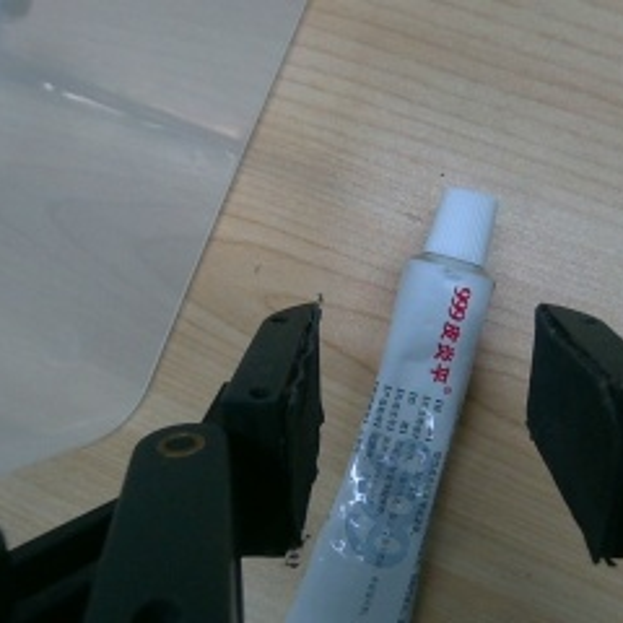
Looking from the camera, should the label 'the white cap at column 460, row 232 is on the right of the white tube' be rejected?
No.
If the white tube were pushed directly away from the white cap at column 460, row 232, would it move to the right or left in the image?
Left.
